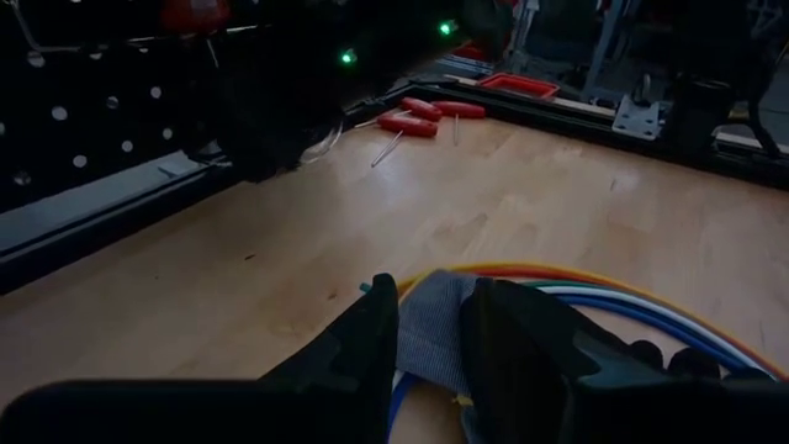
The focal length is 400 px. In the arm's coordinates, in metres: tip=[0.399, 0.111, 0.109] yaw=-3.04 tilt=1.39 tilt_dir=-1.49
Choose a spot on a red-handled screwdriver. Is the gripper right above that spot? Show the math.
Red-handled screwdriver: pixel (403, 125)
Going straight down, the gripper lands: below the image
Error right in the image ≈ 0.004 m
Error up in the image ≈ 0.408 m
Image right, in the arm's axes = (cos(yaw), sin(yaw)) = (cos(-3.04), sin(-3.04)) = (-0.995, -0.101)
Image up, in the arm's axes = (-sin(yaw), cos(yaw)) = (0.101, -0.995)
Move = error right · image right + error up · image up = 0.004 · (-0.995, -0.101) + 0.408 · (0.101, -0.995) = (0.037, -0.406) m
New position = tip + move = (0.399, 0.111) + (0.037, -0.406) = (0.436, -0.295) m
Distance to move = √(0.037² + (-0.406)²) = 0.408 m
Lined up (within 0.02 m)? 0.408 ≥ 0.02, so no
